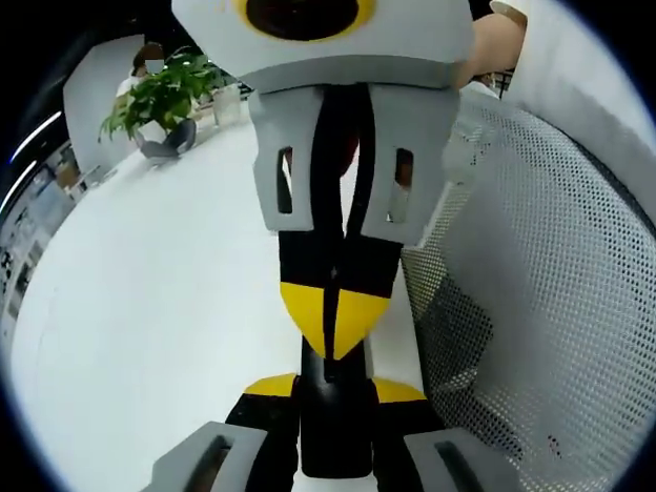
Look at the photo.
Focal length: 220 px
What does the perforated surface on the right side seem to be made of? White mesh, possibly plastic or metal
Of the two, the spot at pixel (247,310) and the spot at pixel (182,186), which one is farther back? the spot at pixel (182,186)
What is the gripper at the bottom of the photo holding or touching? It is touching a narrow black object between its jaws.
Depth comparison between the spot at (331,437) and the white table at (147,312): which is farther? the white table
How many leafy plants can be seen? There is one leafy plant.
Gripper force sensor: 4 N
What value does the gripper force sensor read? 4 N
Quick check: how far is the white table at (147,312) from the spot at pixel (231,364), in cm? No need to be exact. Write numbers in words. eleven centimetres
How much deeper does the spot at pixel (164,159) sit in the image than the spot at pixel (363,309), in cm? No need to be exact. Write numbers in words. thirty-one centimetres
